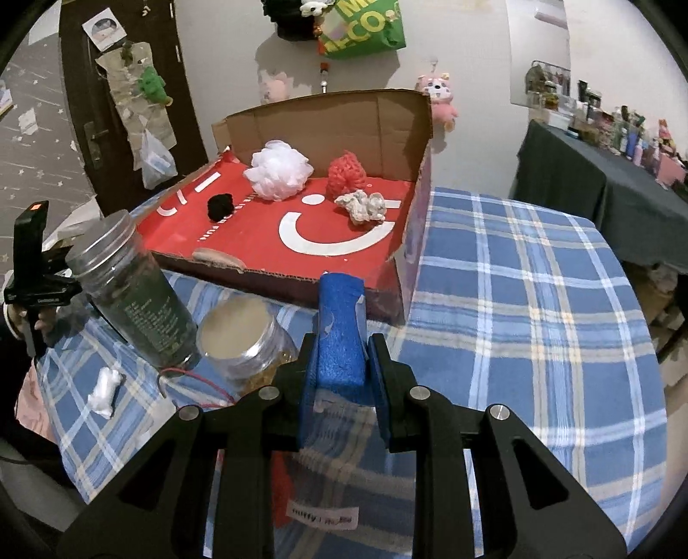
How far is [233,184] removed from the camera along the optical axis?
1.342 feet

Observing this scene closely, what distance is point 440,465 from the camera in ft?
0.16

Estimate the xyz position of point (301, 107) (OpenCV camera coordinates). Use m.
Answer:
(-0.061, -0.253, 0.342)

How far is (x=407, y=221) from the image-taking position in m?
0.16

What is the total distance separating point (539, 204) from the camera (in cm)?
74.8

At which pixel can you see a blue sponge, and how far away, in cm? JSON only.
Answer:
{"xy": [340, 327], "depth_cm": 12.0}

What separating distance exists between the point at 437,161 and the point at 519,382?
1161 millimetres

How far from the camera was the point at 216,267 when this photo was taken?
0.679ft

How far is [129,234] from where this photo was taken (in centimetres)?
12.2

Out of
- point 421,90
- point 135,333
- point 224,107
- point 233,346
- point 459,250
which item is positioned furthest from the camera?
point 224,107

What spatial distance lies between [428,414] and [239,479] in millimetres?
54

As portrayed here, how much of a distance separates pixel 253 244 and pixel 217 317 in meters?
0.19

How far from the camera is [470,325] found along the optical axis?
17.9 cm

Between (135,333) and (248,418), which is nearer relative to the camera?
(248,418)

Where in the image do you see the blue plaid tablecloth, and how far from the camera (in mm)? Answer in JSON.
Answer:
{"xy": [516, 301], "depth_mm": 188}

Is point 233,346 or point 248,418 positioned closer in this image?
point 248,418

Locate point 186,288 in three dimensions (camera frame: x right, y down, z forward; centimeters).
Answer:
(-15.9, 1.5, 23.8)

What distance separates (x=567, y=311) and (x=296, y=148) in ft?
1.39

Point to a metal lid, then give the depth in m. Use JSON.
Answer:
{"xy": [245, 340], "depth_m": 0.104}

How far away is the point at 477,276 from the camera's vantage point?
0.22 m
